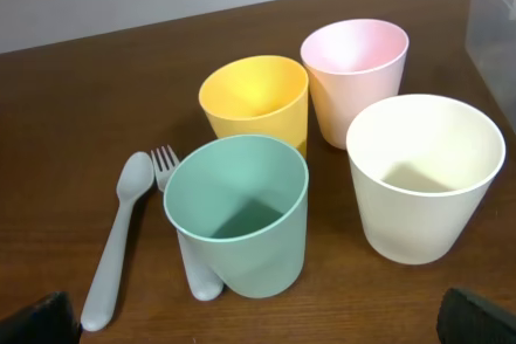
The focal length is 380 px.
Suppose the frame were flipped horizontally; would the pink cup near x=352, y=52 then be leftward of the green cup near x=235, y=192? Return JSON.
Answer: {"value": "yes"}
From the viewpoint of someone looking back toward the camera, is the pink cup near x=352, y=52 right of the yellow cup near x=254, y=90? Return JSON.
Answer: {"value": "no"}
